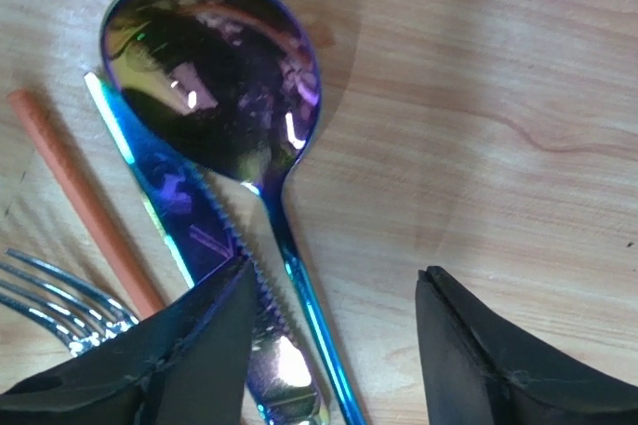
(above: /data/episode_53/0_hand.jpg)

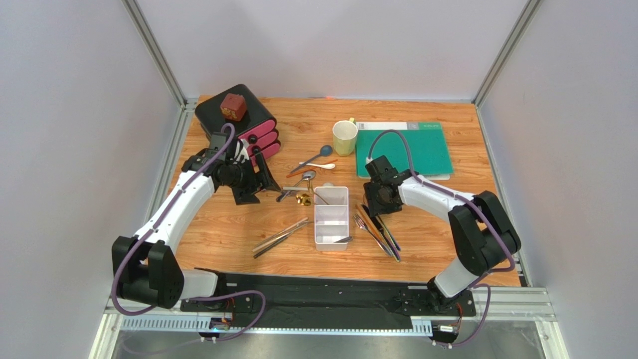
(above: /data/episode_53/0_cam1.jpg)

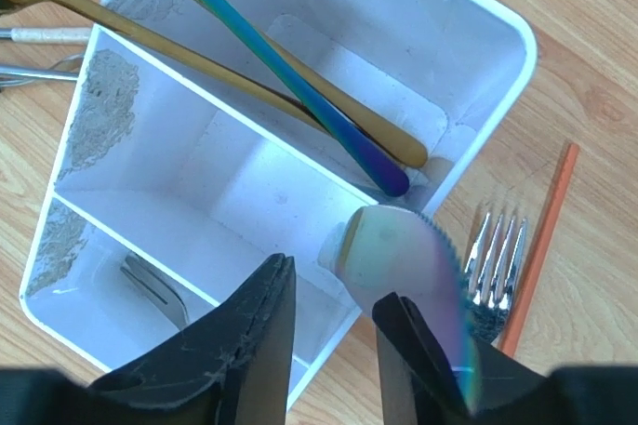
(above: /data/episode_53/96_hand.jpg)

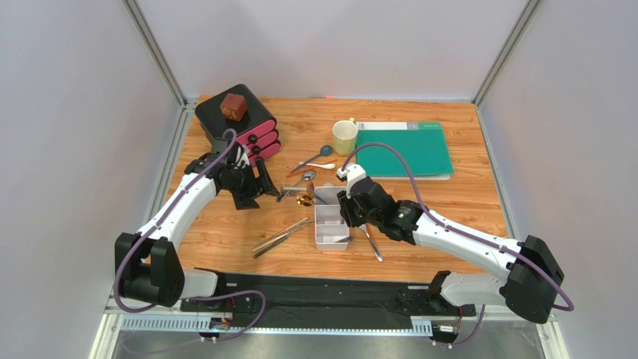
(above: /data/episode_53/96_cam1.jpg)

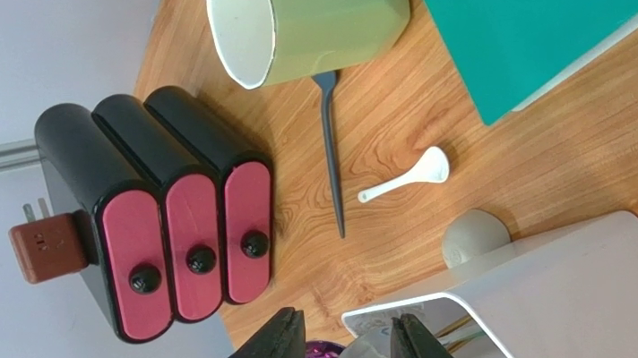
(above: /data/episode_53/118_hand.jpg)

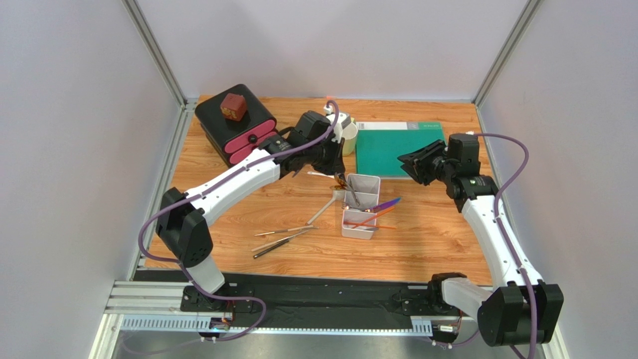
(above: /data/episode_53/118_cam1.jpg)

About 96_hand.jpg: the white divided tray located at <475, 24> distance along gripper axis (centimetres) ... 3
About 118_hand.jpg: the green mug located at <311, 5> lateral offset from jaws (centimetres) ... left 2
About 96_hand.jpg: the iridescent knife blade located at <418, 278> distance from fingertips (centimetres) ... 4
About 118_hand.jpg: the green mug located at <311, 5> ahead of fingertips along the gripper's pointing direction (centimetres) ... 23
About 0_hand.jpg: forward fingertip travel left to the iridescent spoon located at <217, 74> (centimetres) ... 1
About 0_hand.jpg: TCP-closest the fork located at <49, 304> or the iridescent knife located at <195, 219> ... iridescent knife
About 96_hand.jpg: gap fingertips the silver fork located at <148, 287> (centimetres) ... 14
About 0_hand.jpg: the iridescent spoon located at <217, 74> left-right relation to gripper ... left
